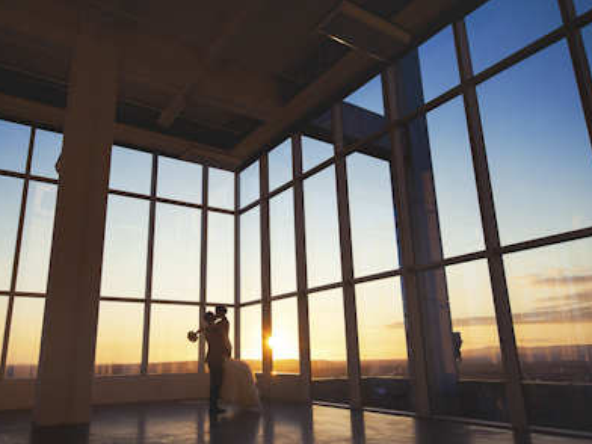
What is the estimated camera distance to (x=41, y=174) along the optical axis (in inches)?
357

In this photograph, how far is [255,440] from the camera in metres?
4.32

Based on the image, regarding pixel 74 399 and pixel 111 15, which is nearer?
pixel 74 399

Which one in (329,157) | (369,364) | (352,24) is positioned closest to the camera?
(352,24)

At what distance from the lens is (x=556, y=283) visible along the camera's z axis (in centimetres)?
531

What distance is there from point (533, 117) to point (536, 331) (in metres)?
2.70

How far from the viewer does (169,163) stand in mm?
10870

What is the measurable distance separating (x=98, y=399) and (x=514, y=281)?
7.92m

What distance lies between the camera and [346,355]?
770 cm

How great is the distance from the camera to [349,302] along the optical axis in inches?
308

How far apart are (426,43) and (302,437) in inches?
247

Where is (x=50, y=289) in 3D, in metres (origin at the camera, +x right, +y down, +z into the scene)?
(-3.44, 0.94, 5.74)

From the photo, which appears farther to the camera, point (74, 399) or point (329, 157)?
point (329, 157)

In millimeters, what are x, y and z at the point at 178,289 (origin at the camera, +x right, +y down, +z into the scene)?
(-2850, 1635, 10151)

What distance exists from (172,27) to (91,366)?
5.90 metres

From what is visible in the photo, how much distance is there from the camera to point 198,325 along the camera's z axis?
401 inches

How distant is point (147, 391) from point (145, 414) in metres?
2.76

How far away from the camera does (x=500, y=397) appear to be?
18.4 feet

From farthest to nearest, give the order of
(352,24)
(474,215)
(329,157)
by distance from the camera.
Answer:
(329,157)
(474,215)
(352,24)

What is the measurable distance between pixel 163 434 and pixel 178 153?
752 cm

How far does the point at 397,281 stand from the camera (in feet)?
23.3

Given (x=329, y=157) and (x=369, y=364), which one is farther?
(x=329, y=157)

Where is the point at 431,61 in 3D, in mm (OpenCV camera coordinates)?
(2134, -2559, 7180)
